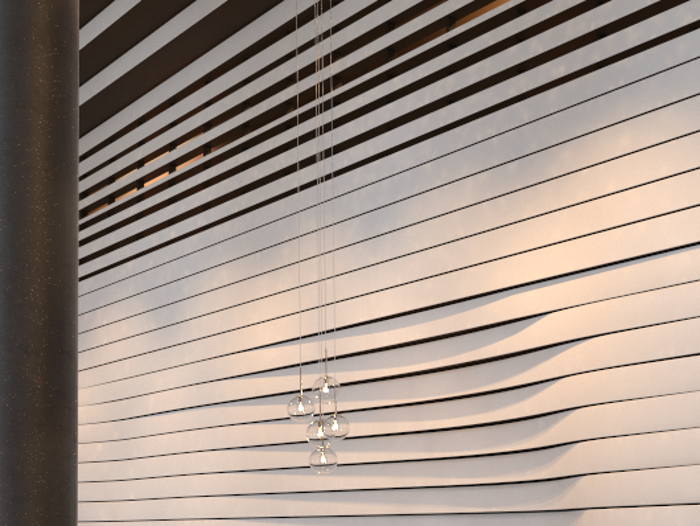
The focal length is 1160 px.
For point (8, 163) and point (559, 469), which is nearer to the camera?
point (8, 163)

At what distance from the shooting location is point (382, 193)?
25.2ft

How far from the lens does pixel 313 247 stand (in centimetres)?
823

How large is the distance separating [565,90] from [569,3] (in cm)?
47

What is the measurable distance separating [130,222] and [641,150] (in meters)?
5.84

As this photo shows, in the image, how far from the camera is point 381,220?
302 inches

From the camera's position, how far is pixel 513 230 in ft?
22.0

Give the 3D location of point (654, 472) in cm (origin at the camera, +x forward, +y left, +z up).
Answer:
(543, -144, -98)

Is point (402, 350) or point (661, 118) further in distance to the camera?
point (402, 350)

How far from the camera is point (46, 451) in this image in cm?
333

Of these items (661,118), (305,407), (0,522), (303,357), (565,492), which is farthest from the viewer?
(303,357)

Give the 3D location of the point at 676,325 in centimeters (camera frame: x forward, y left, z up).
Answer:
(569, -159, -31)

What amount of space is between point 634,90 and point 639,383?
1500 mm

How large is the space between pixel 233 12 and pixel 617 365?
4572mm

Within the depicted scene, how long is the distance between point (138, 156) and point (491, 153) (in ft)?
15.5

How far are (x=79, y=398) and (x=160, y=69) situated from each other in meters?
3.11

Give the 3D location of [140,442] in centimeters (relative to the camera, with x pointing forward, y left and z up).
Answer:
(992, 181, -153)

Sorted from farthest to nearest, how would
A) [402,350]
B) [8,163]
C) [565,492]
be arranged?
[402,350], [565,492], [8,163]

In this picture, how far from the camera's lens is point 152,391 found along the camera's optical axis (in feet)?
32.3

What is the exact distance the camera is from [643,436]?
5650 millimetres

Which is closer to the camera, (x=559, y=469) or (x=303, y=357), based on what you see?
(x=559, y=469)

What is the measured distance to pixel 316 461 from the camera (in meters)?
6.77

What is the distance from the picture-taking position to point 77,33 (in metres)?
3.75
